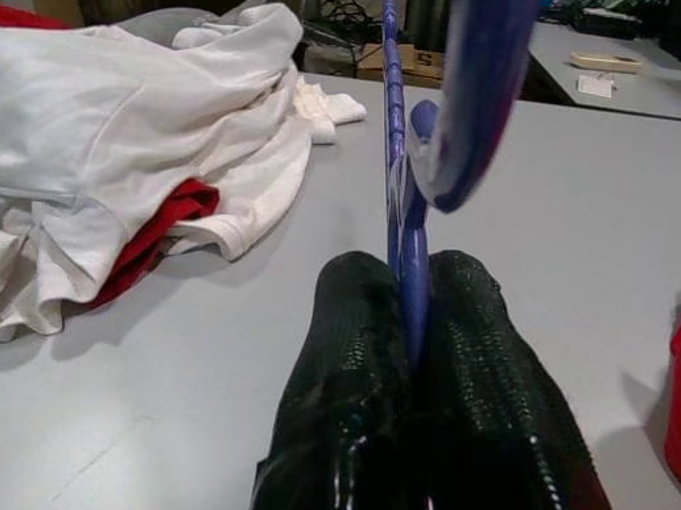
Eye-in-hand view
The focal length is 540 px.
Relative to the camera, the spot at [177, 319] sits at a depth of 30.5cm.
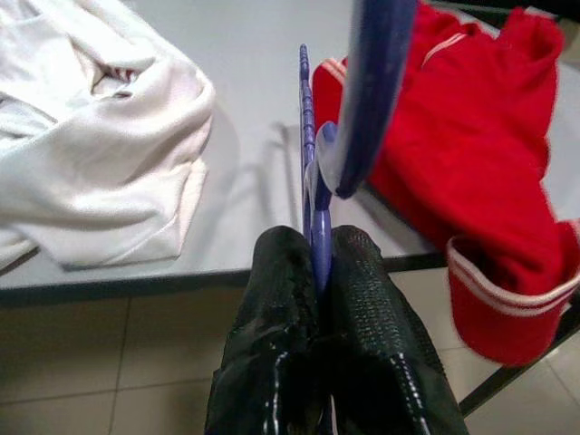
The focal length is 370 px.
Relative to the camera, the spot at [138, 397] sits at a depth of 81.3cm.
